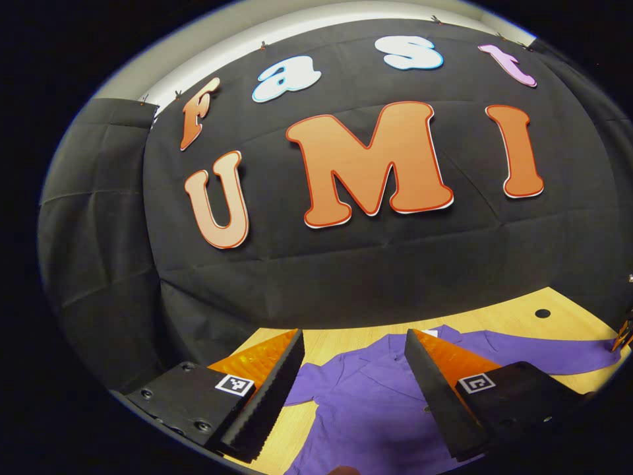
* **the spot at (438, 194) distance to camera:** 445mm.
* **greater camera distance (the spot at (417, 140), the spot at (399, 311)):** The spot at (399, 311).
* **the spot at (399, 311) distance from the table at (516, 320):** 407mm.
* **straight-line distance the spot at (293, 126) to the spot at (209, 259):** 600mm.
